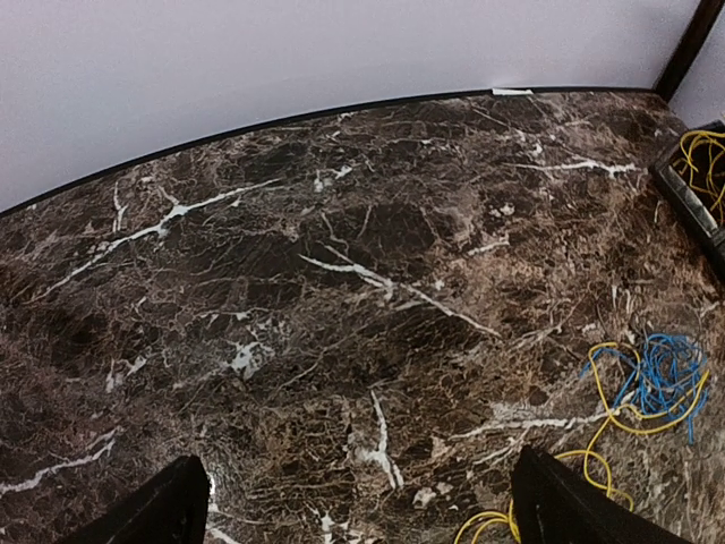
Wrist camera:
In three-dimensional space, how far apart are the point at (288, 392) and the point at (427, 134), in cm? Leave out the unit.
29.0
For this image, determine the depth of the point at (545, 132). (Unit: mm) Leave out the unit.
399
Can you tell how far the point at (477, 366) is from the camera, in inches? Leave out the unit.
10.7
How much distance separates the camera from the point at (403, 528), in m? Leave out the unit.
0.217
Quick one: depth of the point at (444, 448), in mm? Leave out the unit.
244
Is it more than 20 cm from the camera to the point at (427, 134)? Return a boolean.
True
